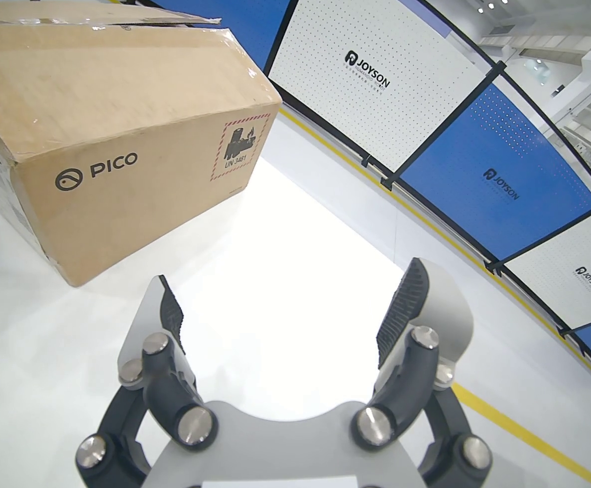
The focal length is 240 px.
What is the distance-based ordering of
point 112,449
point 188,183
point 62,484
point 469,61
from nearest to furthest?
point 112,449, point 62,484, point 188,183, point 469,61

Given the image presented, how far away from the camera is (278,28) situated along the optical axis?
74.06 inches

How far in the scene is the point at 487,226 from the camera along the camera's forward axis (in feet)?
7.427

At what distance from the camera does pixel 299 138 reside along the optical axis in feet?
5.948

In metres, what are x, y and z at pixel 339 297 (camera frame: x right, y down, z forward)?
(0.072, 0.095, 0.398)

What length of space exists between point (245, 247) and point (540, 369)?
2.356m

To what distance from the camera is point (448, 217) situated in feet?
7.703

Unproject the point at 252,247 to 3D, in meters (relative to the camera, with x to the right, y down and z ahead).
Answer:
(-0.068, 0.010, 0.368)

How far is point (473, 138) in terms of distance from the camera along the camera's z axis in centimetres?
188.4

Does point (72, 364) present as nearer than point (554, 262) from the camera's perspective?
Yes

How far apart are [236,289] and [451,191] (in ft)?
8.208

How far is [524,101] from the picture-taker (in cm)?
160.6

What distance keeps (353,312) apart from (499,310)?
199.7 cm

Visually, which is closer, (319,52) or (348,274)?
(348,274)

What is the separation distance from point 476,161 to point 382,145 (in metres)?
0.807

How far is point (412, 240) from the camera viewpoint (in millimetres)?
1708

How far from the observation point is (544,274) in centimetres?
227.4

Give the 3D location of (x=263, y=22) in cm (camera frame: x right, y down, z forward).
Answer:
(-26.8, -180.3, 188.9)

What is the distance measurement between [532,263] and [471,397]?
1.988 m

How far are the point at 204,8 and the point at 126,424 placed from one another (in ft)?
9.502

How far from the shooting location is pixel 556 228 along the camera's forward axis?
6.594 feet

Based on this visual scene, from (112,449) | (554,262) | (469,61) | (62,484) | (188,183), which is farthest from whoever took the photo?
(554,262)

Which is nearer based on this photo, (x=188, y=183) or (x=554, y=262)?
(x=188, y=183)
